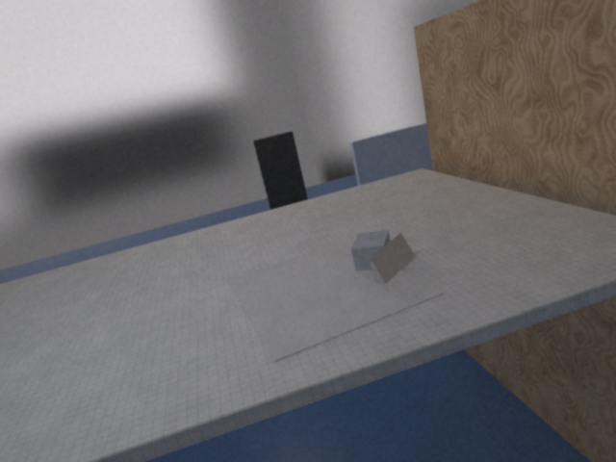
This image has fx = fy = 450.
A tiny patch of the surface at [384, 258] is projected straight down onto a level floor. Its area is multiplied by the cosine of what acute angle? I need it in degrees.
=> 65
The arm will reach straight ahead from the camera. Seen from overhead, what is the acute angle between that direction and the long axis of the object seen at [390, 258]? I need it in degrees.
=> 40
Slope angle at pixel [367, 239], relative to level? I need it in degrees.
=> 0
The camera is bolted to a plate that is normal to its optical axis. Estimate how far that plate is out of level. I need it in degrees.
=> 73
